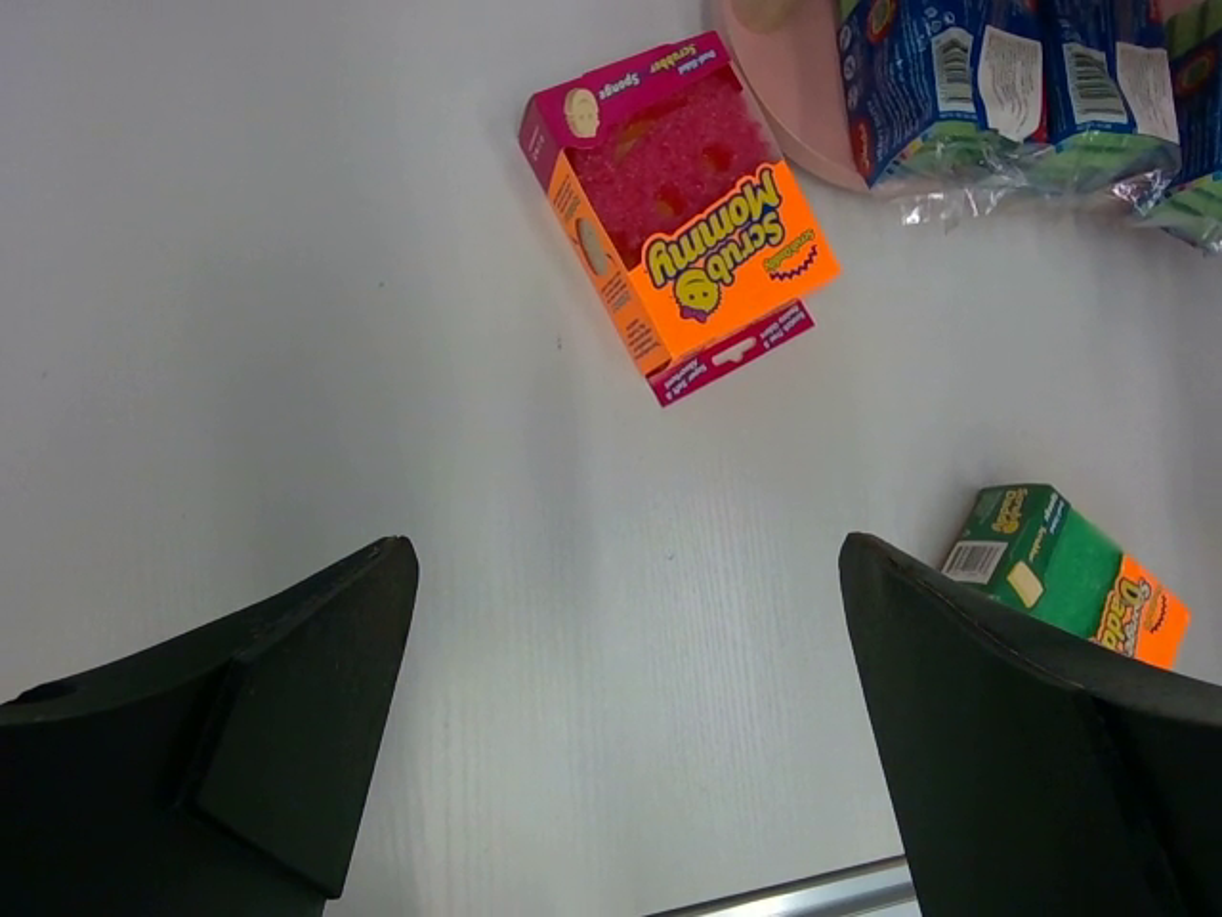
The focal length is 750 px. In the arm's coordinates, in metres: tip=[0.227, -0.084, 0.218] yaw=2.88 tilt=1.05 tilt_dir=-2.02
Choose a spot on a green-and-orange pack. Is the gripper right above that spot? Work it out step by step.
Green-and-orange pack: pixel (1062, 575)
Where the gripper would land: (497, 567)
Error right in the image: about 0.279 m
Error up in the image: about -0.005 m
Image right, in the arm's axes = (cos(yaw), sin(yaw)) = (cos(2.88), sin(2.88)) = (-0.966, 0.259)
Image up, in the arm's axes = (-sin(yaw), cos(yaw)) = (-0.259, -0.966)
Move = error right * image right + error up * image up = 0.279 * (-0.966, 0.259) + (-0.005) * (-0.259, -0.966) = (-0.268, 0.077) m
Goal = tip + move = (0.227, -0.084) + (-0.268, 0.077) = (-0.041, -0.007) m
Length of the move = sqrt((-0.268)^2 + 0.077^2) = 0.279 m
Lined up (within 0.02 m)? 0.279 >= 0.02, so no
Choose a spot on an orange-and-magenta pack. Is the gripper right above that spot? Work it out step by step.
Orange-and-magenta pack: pixel (690, 218)
Where the gripper would land: (497, 567)
Error right in the image: about 0.079 m
Error up in the image: about 0.159 m
Image right, in the arm's axes = (cos(yaw), sin(yaw)) = (cos(2.88), sin(2.88)) = (-0.966, 0.259)
Image up, in the arm's axes = (-sin(yaw), cos(yaw)) = (-0.259, -0.966)
Move = error right * image right + error up * image up = 0.079 * (-0.966, 0.259) + 0.159 * (-0.259, -0.966) = (-0.117, -0.133) m
Goal = tip + move = (0.227, -0.084) + (-0.117, -0.133) = (0.110, -0.217) m
Length of the move = sqrt((-0.117)^2 + (-0.133)^2) = 0.177 m
Lined up (within 0.02 m)? 0.177 >= 0.02, so no
